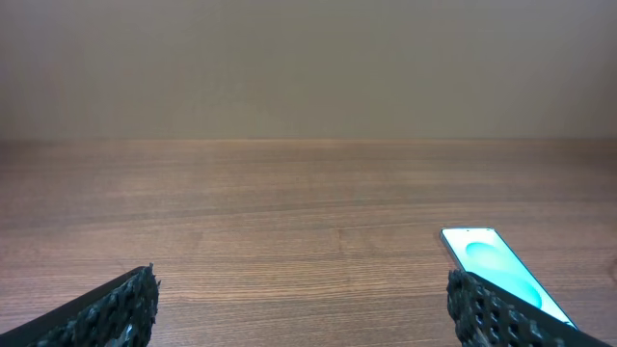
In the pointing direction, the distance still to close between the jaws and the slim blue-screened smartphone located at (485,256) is 200 mm.
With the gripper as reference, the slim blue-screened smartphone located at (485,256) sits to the right.
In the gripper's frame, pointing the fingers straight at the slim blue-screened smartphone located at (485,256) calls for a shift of 197 mm to the right and 162 mm down.
